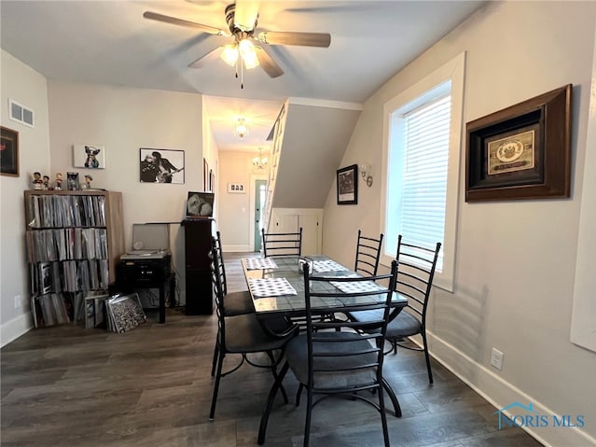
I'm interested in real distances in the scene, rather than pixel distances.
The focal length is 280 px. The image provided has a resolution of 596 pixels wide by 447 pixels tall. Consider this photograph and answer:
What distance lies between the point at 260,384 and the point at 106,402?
0.96m

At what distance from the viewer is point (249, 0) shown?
1533 millimetres

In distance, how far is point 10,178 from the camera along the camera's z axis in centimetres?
253

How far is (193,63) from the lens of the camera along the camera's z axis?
2274 millimetres

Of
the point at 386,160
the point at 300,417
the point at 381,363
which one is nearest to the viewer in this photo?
the point at 381,363

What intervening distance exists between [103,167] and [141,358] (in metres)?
2.14

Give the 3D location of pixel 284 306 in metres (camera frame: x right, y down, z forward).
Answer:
(-0.07, 0.44, 1.49)

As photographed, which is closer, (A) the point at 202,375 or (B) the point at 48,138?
(A) the point at 202,375

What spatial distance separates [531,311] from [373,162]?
2171 millimetres

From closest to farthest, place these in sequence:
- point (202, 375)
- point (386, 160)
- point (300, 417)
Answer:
point (300, 417), point (202, 375), point (386, 160)

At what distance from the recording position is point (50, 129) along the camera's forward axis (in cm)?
303

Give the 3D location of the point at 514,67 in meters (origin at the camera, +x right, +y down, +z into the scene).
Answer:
(1.30, -0.93, 1.68)

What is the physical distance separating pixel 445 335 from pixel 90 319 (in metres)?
3.31

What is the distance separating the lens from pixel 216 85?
10.1ft

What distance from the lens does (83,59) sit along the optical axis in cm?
257

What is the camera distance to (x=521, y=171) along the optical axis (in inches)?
64.5

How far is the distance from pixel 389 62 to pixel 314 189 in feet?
7.42

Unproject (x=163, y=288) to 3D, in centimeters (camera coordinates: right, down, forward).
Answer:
(-141, 69, 296)

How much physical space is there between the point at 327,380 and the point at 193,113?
3.18 m

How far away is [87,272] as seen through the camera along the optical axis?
2863 millimetres

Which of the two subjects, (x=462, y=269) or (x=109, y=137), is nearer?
(x=462, y=269)

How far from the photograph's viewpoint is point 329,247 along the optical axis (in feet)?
15.2

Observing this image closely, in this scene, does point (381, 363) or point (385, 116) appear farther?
point (385, 116)
